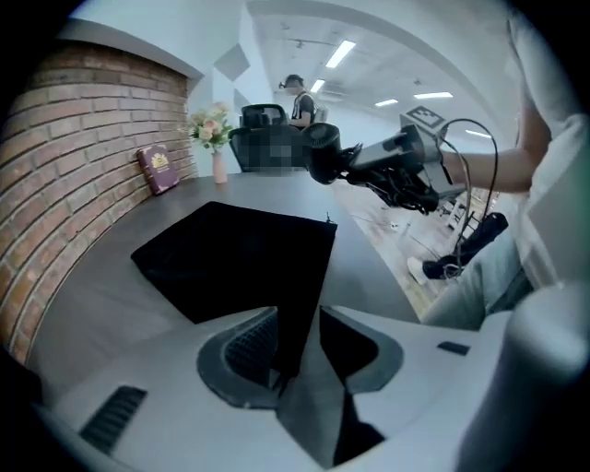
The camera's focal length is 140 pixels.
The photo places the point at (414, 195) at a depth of 166mm.
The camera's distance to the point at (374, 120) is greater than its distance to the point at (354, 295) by 2441mm.
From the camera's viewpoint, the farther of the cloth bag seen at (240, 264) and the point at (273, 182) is the point at (273, 182).
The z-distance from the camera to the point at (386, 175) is 178mm.
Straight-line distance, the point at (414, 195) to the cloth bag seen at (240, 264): 278mm.
